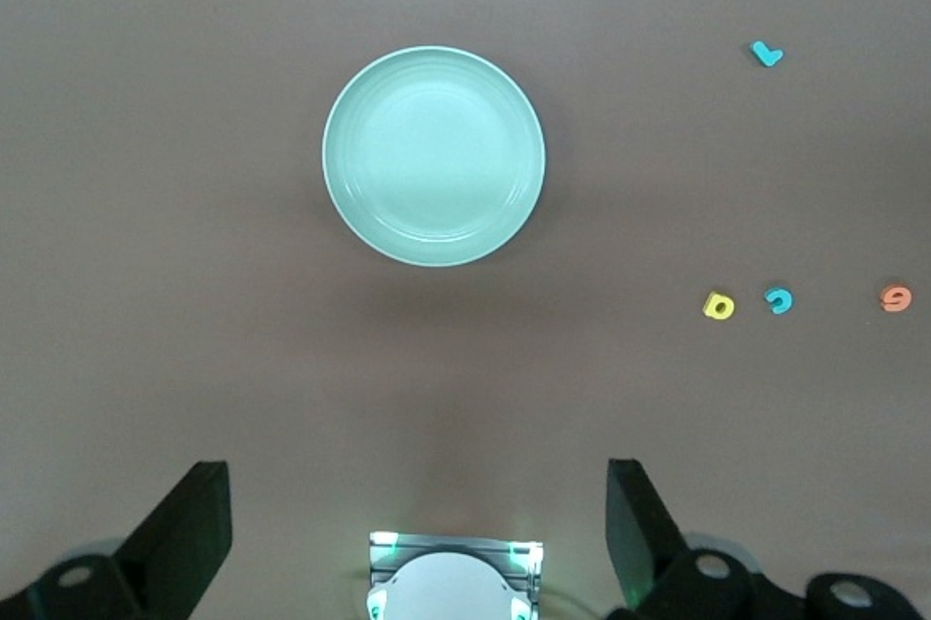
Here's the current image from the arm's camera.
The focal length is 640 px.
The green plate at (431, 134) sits 443 millimetres from the gripper's fingertips.
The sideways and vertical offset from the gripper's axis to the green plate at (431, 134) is 17 millimetres left and 115 millimetres up.
